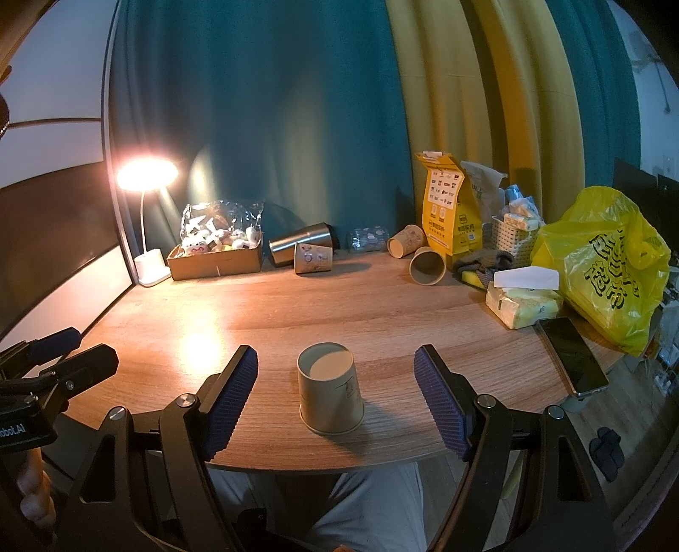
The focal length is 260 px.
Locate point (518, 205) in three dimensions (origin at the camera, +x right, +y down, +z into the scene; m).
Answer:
(0.392, -0.157, 0.448)

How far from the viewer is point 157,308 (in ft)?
1.590

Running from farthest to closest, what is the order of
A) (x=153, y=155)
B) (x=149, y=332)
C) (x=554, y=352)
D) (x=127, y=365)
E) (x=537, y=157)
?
(x=153, y=155) → (x=537, y=157) → (x=149, y=332) → (x=127, y=365) → (x=554, y=352)

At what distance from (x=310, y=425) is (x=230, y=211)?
0.581 meters

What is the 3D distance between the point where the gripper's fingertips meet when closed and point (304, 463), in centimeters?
16.9

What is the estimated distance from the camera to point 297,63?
496 millimetres

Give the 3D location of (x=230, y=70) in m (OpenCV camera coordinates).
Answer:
(-0.273, -0.534, 0.475)

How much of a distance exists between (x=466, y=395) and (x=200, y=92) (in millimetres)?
775

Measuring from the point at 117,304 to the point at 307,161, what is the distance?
2.071 ft

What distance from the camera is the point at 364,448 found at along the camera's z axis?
0.222m

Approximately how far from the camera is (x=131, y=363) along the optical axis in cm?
32.2

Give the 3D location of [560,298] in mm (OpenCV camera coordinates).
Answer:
(379, 35, 321)

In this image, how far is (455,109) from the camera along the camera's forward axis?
54.5 centimetres

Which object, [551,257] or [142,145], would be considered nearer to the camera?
[551,257]

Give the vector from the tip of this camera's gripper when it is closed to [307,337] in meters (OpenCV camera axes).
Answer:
(-0.045, 0.055, 0.264)

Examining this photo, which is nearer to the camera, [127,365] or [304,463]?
[304,463]

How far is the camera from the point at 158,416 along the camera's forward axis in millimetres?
63

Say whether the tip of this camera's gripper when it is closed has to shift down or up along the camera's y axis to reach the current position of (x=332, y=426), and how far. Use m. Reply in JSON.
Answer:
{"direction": "down", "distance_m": 0.115}

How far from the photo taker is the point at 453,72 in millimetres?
486

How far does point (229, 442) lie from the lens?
0.743 feet

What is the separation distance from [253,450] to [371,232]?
0.577 metres

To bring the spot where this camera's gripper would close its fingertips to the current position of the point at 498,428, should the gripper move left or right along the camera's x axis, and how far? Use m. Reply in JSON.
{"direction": "right", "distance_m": 0.047}

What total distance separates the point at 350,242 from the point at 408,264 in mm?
169

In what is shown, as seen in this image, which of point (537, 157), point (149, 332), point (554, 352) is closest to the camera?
point (554, 352)

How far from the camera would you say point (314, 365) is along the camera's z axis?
0.234 metres

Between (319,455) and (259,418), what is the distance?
84 millimetres

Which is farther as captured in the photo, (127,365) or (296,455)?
(127,365)
